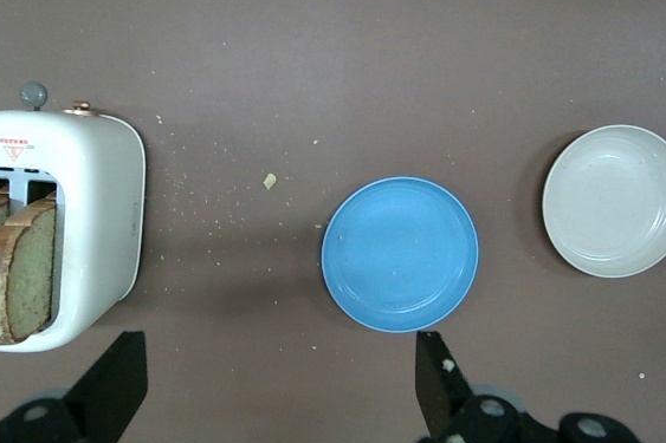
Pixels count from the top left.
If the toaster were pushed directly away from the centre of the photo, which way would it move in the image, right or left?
left
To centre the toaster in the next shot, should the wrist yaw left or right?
left
